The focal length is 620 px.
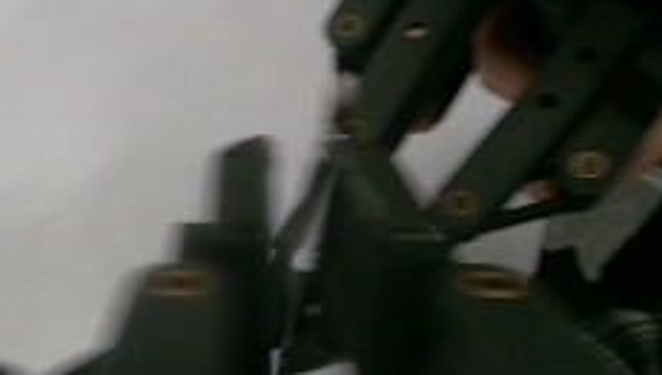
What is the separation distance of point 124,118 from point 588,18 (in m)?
0.196

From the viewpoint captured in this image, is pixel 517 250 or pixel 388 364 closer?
pixel 388 364

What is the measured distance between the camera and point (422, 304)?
0.275 feet

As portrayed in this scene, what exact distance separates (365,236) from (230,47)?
0.244 metres

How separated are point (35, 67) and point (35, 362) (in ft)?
0.445

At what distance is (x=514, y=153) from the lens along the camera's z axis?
131mm

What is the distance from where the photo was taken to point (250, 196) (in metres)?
0.099

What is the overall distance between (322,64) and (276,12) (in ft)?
0.129

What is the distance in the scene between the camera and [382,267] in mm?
84

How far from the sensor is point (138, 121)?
26.9cm

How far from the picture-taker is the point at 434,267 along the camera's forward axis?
8.5cm

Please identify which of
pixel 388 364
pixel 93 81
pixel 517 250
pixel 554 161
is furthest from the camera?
pixel 517 250

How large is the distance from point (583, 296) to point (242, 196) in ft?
1.102

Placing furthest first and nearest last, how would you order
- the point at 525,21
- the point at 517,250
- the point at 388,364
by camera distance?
the point at 517,250 > the point at 525,21 > the point at 388,364

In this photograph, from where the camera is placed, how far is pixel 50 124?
0.254 m

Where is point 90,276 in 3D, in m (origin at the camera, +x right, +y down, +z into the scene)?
(-0.090, 0.033, 0.222)

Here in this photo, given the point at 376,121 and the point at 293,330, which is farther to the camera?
the point at 376,121

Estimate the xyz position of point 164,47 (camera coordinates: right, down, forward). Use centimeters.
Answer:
(-8.0, -6.7, 29.8)

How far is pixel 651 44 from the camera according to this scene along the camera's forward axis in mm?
129

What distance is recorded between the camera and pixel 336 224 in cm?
10.2

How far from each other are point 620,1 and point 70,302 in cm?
18.8

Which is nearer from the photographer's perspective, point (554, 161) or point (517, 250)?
point (554, 161)

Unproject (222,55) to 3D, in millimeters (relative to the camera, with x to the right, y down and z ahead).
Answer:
(-54, -64, 307)
